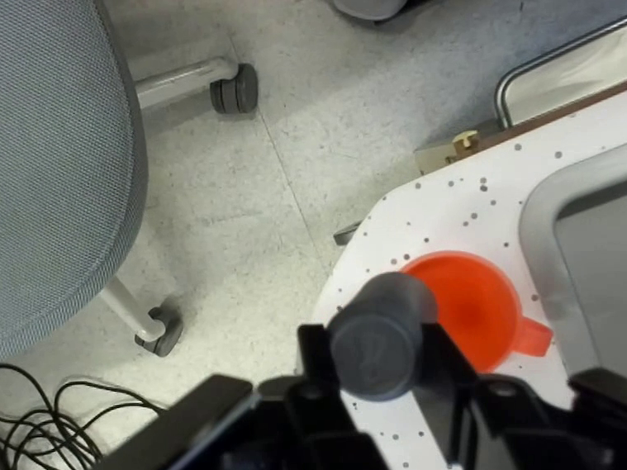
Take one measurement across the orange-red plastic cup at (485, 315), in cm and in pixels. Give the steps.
Real size ≈ 5.5 cm
Edges: (433, 253), (514, 351)
Apparent size = √((514 − 433)² + (351 − 253)²) = 127 px
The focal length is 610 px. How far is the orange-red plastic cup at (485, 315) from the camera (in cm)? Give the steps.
Depth = focal length × real size ÷ apparent size = 610 × 5.5 ÷ 127 = 26.4 cm
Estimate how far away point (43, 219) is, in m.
0.45
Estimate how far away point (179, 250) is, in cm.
91.2
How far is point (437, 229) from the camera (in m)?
0.29
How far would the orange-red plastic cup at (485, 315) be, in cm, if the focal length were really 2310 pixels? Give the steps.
Depth = focal length × real size ÷ apparent size = 2310 × 5.5 ÷ 127 = 100.0 cm
